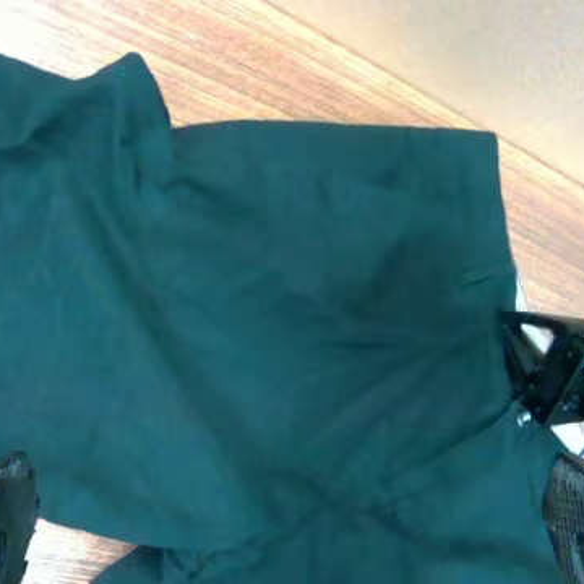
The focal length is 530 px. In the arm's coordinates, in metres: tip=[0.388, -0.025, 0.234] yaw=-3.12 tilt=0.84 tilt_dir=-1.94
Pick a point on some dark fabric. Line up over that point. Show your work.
Dark fabric: at (180, 309)
Where the gripper would land: (129, 464)
Offset right in the picture ≈ 0.024 m
Offset up in the picture ≈ 0.099 m
Picture right, in the arm's axes = (cos(yaw), sin(yaw)) = (cos(-3.12), sin(-3.12)) = (-1.000, -0.022)
Picture up, in the arm's axes = (-sin(yaw), cos(yaw)) = (0.022, -1.000)
Move = offset right · picture right + offset up · picture up = 0.024 · (-1.000, -0.022) + 0.099 · (0.022, -1.000) = (-0.022, -0.100) m
Goal = tip + move = (0.388, -0.025) + (-0.022, -0.100) = (0.366, -0.125) m
Length of the move = √((-0.022)² + (-0.100)²) = 0.102 m
Lined up to begin with (within 0.02 m)? 0.102 ≥ 0.02, so no
